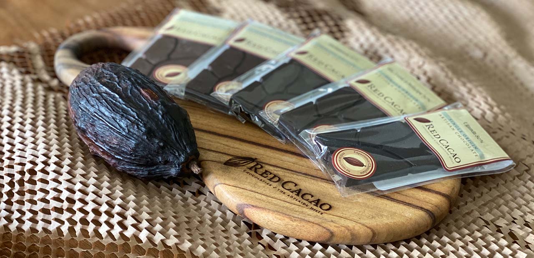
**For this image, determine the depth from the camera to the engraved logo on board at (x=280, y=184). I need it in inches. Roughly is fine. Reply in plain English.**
The range from the camera to the engraved logo on board at (x=280, y=184) is 23 inches.

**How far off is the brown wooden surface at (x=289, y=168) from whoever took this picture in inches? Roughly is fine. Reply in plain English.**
The photo places the brown wooden surface at (x=289, y=168) at a depth of 24 inches.

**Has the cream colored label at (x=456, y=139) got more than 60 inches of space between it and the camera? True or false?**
false

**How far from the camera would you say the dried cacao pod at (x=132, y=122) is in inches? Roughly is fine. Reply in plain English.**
Looking through the camera, the dried cacao pod at (x=132, y=122) is about 22 inches away.

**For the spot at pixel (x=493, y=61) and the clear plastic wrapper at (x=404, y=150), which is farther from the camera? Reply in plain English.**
Between the spot at pixel (x=493, y=61) and the clear plastic wrapper at (x=404, y=150), the more distant from the lens is the spot at pixel (x=493, y=61).

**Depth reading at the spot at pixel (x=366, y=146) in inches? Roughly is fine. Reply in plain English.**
Seen from the camera, the spot at pixel (x=366, y=146) lies at a depth of 24 inches.

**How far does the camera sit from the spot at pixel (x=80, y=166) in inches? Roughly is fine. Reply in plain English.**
The camera depth at the spot at pixel (x=80, y=166) is 23 inches.

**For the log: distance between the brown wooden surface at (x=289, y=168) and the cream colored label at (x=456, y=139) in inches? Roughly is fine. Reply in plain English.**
The 3D distance between the brown wooden surface at (x=289, y=168) and the cream colored label at (x=456, y=139) comes to 6 inches.

